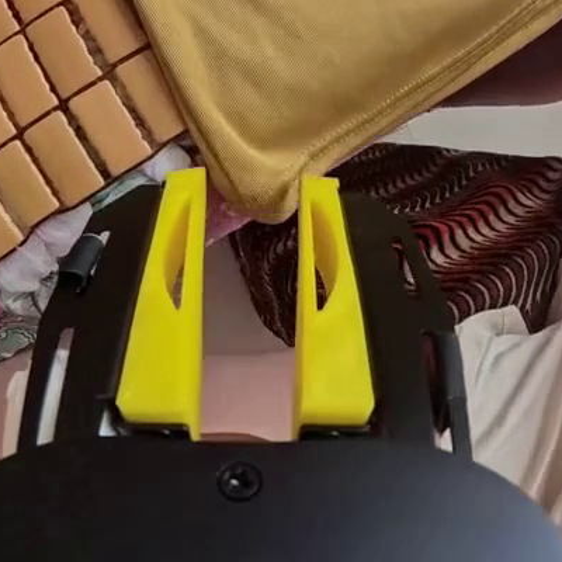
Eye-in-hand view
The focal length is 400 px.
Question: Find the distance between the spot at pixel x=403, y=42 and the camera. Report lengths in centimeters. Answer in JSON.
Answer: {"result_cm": 16.9}

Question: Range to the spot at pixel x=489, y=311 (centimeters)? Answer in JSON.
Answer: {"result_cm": 24.8}

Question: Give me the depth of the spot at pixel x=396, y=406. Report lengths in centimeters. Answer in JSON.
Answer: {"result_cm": 7.0}

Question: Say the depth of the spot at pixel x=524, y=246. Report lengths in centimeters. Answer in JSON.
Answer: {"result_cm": 27.8}

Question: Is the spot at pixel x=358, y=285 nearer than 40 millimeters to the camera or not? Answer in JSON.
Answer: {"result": false}

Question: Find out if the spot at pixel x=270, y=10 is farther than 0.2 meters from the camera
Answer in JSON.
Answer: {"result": false}

